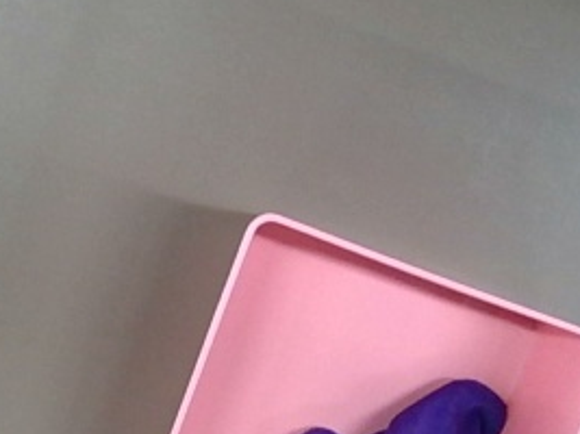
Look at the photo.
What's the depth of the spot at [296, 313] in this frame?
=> 23.5 inches
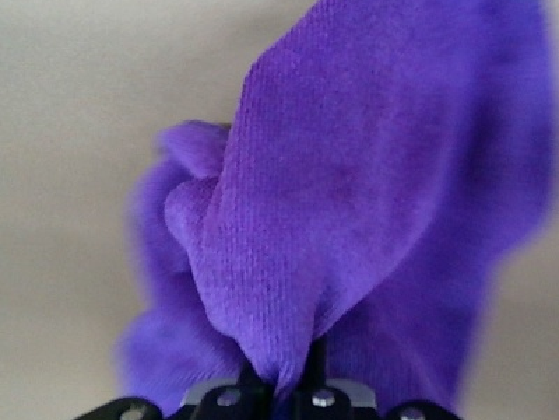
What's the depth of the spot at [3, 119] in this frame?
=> 7.8 inches
